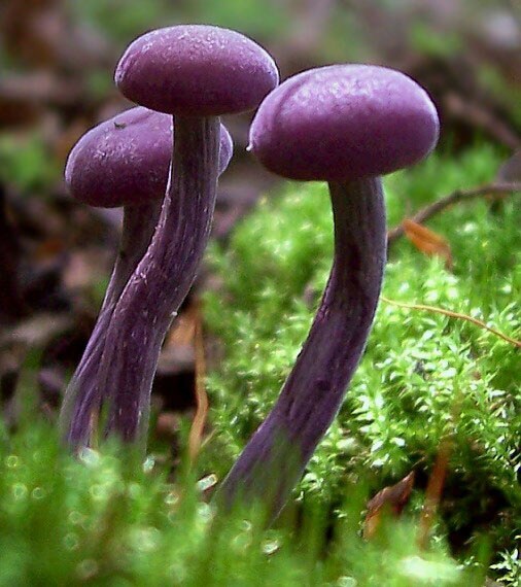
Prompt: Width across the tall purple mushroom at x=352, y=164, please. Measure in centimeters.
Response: 2

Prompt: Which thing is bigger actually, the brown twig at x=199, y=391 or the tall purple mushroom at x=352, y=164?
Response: tall purple mushroom

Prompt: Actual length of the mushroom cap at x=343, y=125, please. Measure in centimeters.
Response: 2

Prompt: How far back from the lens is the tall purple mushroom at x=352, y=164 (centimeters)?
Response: 13

